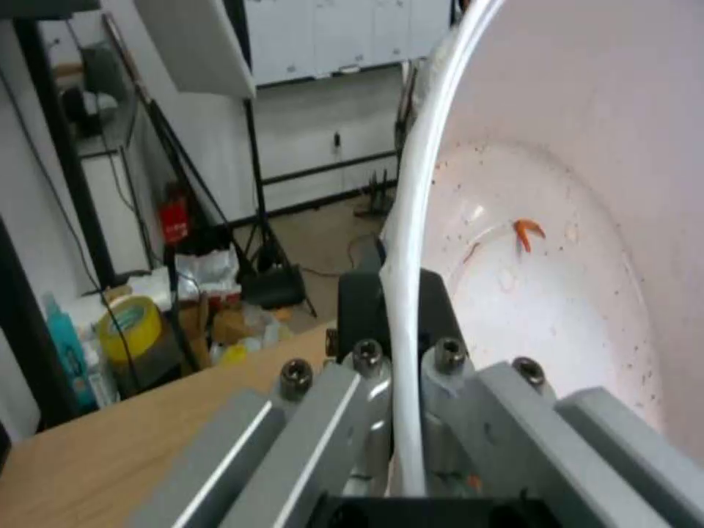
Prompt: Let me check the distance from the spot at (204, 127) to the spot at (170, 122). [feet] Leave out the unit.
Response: 0.7

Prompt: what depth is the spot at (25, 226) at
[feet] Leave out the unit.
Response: 2.6

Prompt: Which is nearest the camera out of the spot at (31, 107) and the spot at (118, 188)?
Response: spot at (31, 107)

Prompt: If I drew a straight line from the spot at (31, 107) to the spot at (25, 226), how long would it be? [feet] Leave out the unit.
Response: 0.9

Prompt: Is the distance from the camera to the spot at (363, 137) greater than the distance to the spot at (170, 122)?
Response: yep

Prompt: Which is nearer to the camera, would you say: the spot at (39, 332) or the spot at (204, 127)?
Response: spot at (39, 332)

